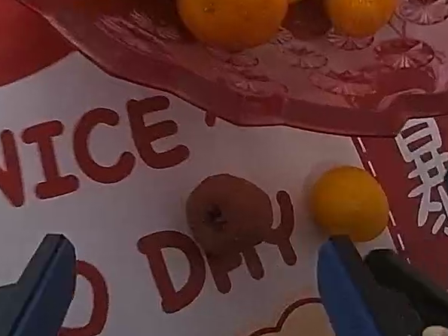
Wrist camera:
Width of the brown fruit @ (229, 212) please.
About 32 mm.
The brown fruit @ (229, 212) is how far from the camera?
I'd estimate 165 mm.
